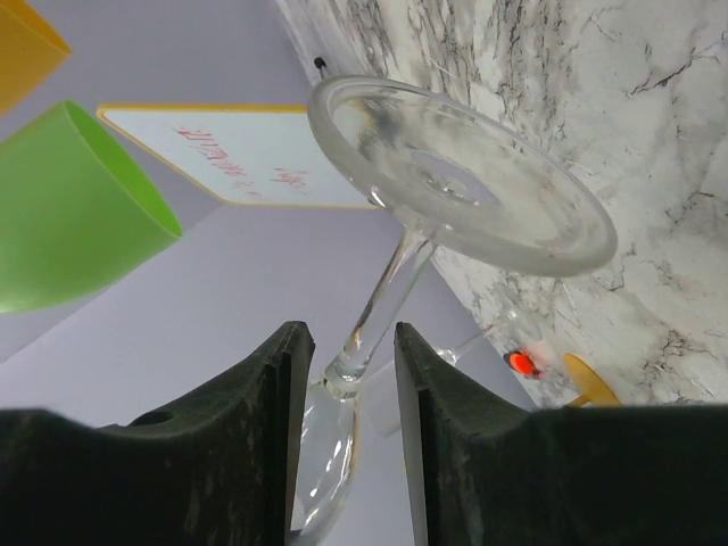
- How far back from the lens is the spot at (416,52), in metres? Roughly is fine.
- about 0.27 meters
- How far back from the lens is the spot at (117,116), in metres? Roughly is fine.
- about 0.46 meters
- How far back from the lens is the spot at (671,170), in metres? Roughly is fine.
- about 0.14 meters
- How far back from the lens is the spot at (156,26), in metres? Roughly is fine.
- about 0.56 meters
